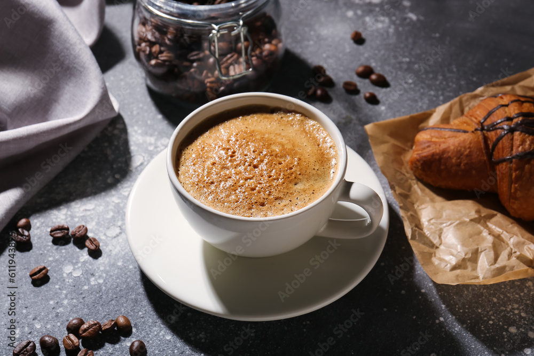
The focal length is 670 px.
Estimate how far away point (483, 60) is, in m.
0.579
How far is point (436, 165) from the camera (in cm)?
46.1
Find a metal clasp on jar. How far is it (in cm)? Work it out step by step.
Pixel: (233, 32)
Edges: (225, 22), (238, 77)
Size in the image = sqrt((238 - 225)^2 + (77 - 22)^2) = 57 px
Actual size ≈ 4.0 cm
Distance = focal length * actual size / size in the image = 670 * 4.0 / 57 = 47.0 cm
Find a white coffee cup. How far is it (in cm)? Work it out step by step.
Pixel: (284, 223)
Edges: (167, 164), (379, 222)
Size in the image = sqrt((379 - 167)^2 + (222 - 164)^2) = 220 px
Actual size ≈ 12.1 cm
Distance = focal length * actual size / size in the image = 670 * 12.1 / 220 = 36.9 cm
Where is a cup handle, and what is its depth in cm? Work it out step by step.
Pixel: (359, 224)
Edges: (336, 237), (374, 190)
Size in the image = sqrt((374 - 336)^2 + (237 - 190)^2) = 60 px
Actual size ≈ 3.4 cm
Distance = focal length * actual size / size in the image = 670 * 3.4 / 60 = 38.0 cm
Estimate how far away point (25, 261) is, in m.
0.436
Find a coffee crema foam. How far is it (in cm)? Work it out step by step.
Pixel: (258, 164)
Edges: (178, 168), (336, 157)
Size in the image = sqrt((336 - 178)^2 + (168 - 157)^2) = 158 px
Actual size ≈ 9.0 cm
Distance = focal length * actual size / size in the image = 670 * 9.0 / 158 = 38.2 cm
